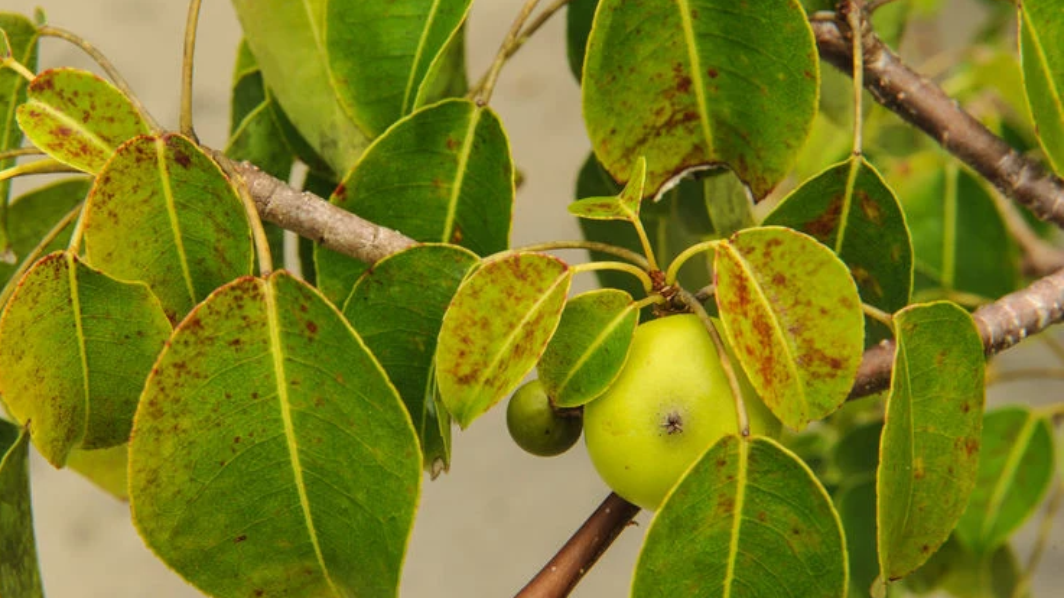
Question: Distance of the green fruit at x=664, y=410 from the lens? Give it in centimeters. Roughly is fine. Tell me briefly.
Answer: The green fruit at x=664, y=410 has a depth from the camera of 31 centimeters.

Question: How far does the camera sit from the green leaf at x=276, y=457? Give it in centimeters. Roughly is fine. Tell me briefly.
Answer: The camera sees the green leaf at x=276, y=457 at a depth of 29 centimeters.

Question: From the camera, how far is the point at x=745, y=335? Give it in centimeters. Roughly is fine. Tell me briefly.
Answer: The range from the camera to the point at x=745, y=335 is 29 centimeters.

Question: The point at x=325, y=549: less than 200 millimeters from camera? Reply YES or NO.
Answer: NO

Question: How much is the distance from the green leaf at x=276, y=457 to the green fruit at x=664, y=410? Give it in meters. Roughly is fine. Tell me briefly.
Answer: The distance from the green leaf at x=276, y=457 to the green fruit at x=664, y=410 is 0.07 meters.

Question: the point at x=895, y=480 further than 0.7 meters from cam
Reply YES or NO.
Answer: NO

